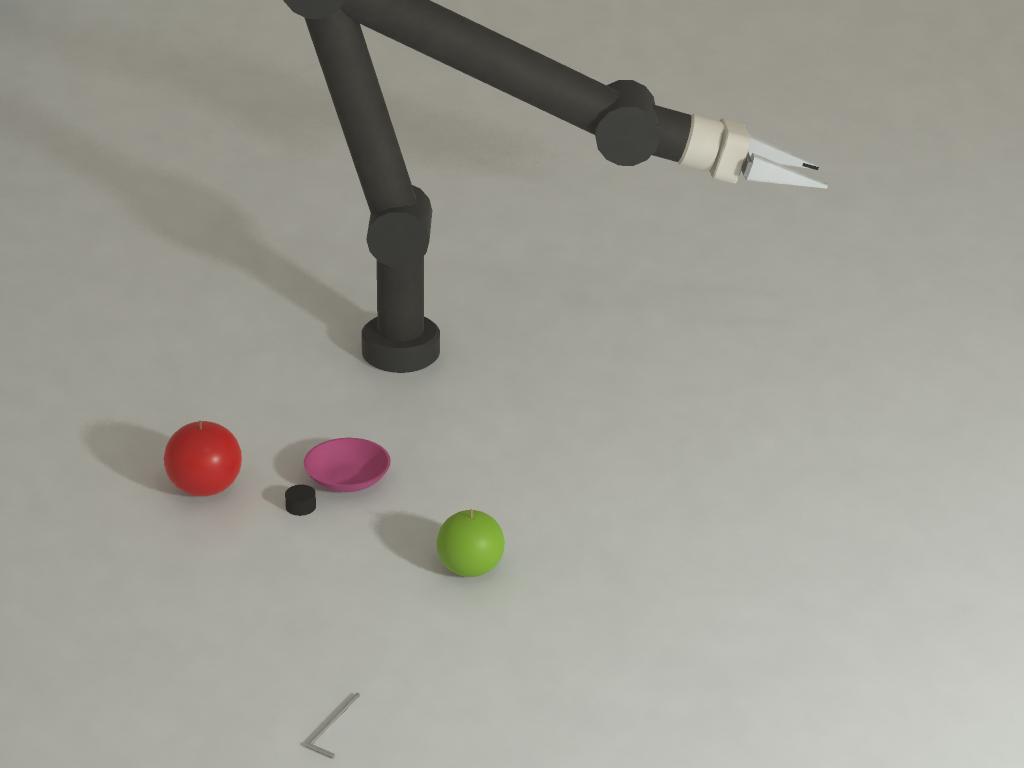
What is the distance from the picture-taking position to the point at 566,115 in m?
2.088

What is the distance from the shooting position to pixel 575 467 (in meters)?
2.074

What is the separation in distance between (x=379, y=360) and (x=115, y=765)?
720 mm

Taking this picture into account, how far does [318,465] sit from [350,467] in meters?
0.036

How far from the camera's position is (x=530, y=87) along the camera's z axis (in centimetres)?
206.5

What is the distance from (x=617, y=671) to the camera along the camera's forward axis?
5.826 feet

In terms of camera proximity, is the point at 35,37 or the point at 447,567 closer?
the point at 447,567

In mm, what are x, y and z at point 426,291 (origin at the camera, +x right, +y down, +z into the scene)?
(-113, -122, 2417)

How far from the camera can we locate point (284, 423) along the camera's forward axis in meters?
2.137

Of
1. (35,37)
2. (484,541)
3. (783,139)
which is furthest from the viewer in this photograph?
(35,37)

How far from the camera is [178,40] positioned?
3161 millimetres

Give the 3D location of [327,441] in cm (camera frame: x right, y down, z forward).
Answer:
(-20.8, 6.5, 206.2)

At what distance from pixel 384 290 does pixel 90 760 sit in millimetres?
749

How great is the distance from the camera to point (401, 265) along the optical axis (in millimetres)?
2167

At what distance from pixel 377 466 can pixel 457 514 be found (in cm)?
19.3

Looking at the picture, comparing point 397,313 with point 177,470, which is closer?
point 177,470

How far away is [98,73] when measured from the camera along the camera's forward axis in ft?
9.929
